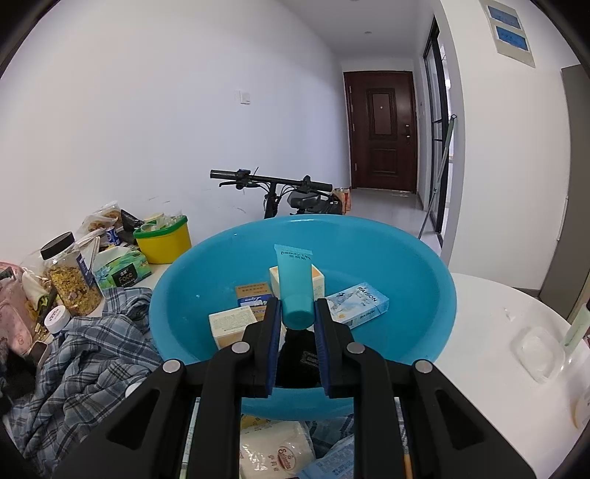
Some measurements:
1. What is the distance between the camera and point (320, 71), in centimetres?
I'd estimate 212.3 cm.
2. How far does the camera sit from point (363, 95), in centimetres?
Roughly 311.6 cm from the viewpoint.
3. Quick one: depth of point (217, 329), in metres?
It's roughly 0.221 m from the lens.
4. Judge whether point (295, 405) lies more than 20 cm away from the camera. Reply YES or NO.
NO
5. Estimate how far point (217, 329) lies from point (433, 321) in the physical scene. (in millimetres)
They're about 210 mm apart.
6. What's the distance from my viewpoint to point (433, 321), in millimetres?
About 154 mm.
